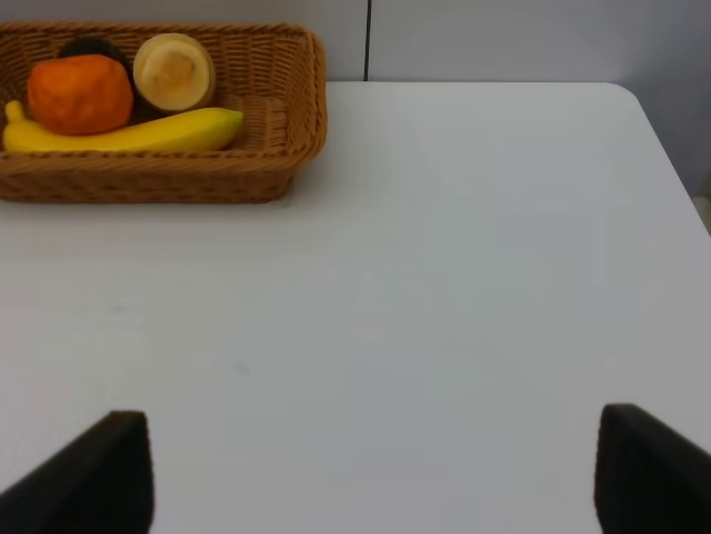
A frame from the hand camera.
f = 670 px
<question>How far off is the tan basket @ column 143, row 179 from the hand's fingertips, in centimeters? Digits only.</question>
<answer>43.3</answer>
